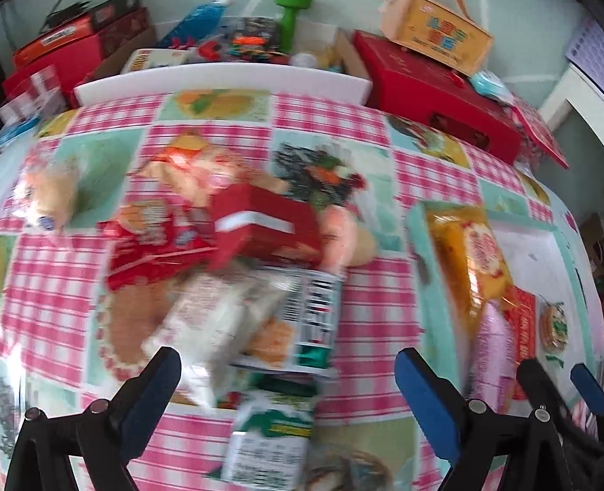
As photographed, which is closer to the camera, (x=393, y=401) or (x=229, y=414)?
(x=229, y=414)

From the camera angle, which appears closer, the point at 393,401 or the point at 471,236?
the point at 393,401

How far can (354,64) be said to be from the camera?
0.357 m

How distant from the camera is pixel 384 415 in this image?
153 millimetres

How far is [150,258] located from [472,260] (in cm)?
22.3

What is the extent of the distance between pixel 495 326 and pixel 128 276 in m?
0.248

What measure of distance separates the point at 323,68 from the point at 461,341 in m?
0.425

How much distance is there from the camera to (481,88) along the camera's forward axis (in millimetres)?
398

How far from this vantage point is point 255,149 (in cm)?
23.4

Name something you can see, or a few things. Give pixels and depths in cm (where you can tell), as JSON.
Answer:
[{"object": "barcode packet", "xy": [309, 311], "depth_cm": 15.5}, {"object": "green-white packet", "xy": [271, 442], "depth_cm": 11.5}, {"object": "red bag", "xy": [147, 241], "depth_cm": 13.5}, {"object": "green dumbbell", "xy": [289, 19]}, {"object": "red box", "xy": [263, 224], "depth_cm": 15.5}, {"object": "white packet", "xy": [217, 319], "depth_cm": 13.2}]

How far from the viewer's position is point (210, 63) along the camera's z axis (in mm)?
263

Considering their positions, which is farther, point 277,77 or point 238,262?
point 277,77

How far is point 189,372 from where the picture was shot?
115mm

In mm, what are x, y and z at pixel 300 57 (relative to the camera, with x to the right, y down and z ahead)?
(3, -283, 329)

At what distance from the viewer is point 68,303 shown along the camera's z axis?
5.68 inches

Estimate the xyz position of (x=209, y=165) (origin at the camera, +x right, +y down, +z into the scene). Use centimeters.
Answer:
(-6.4, -5.8, 17.6)

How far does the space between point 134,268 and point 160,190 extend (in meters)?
0.101

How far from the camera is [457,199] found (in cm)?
26.3
